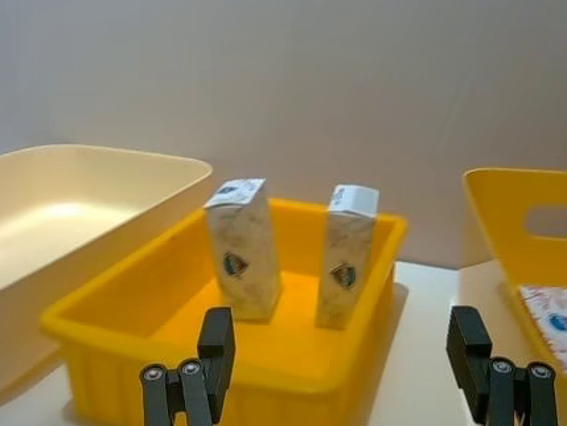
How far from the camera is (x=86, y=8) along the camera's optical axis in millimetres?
570

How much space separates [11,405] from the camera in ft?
1.092

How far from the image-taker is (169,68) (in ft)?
1.824

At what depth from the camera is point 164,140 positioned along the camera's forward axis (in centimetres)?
59.2

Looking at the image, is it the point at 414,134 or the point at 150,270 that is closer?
the point at 150,270

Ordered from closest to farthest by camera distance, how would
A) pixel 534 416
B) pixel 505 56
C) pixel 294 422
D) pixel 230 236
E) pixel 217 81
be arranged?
pixel 534 416, pixel 294 422, pixel 230 236, pixel 505 56, pixel 217 81

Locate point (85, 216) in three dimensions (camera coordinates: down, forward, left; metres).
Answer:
(0.004, 0.627, 0.234)

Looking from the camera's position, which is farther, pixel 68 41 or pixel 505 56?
pixel 68 41

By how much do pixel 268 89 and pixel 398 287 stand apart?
23.2cm

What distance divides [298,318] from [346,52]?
0.807 ft

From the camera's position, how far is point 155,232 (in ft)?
1.488

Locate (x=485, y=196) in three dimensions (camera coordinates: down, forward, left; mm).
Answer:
(-14, 436, -173)

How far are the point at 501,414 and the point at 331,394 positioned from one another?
118mm

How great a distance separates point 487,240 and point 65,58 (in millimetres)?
515

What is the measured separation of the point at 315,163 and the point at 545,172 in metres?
0.216

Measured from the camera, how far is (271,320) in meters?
0.419

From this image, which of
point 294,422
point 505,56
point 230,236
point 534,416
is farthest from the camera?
point 505,56

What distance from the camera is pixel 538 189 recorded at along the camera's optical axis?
0.433 metres

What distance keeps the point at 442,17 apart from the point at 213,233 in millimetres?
267

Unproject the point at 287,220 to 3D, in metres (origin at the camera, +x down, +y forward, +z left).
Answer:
(0.007, 0.480, -0.004)

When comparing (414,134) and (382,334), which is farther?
(414,134)

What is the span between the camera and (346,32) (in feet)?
1.556

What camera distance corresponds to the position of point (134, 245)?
42.7 centimetres
